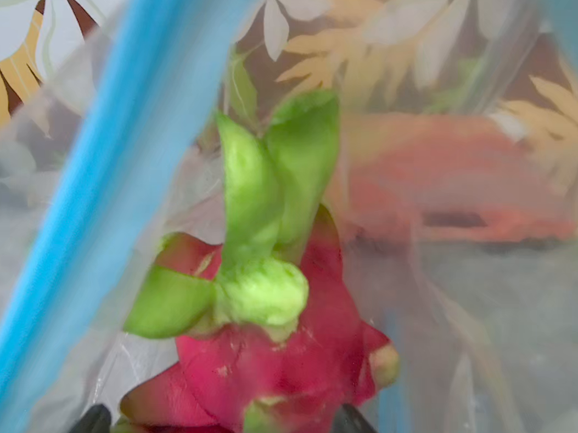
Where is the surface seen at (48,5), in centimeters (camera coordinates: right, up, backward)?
(-25.1, 20.7, -34.4)

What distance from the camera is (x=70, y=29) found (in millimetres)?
367

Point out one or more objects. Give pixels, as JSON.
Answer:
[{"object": "dragon fruit", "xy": [270, 370]}]

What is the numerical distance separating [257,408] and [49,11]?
423mm

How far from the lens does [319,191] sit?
119 mm

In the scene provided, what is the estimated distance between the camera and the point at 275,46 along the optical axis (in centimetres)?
47.9

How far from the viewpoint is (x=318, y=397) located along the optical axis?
0.12 meters

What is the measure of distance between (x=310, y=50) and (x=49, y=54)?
1.069ft

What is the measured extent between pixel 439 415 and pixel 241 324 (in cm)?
28.4

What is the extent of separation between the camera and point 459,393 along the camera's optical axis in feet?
1.15

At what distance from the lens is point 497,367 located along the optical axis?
37.6cm

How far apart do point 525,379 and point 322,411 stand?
329 millimetres

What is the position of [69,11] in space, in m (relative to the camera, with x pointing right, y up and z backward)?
(-0.233, 0.205, -0.355)

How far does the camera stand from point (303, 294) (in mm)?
109

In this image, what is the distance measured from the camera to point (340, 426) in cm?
9.3
